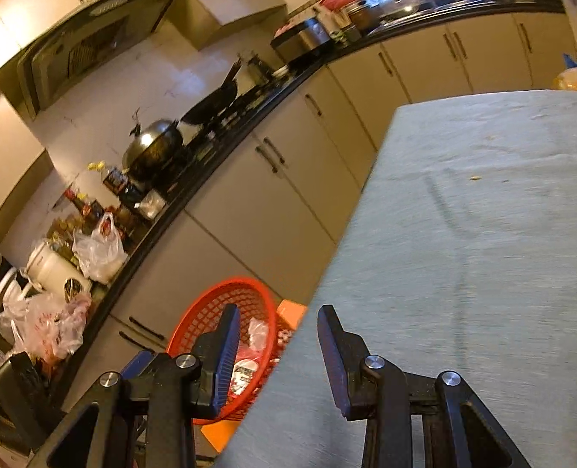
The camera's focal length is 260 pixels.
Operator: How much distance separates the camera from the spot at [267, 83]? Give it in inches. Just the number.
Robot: 57.7
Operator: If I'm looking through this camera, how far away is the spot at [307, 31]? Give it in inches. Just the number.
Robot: 45.0
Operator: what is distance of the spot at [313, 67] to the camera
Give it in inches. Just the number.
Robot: 46.8
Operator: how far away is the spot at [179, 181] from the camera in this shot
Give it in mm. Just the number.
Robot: 840
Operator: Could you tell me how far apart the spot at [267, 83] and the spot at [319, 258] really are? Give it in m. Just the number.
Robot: 1.135
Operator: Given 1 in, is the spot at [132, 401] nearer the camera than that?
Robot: no
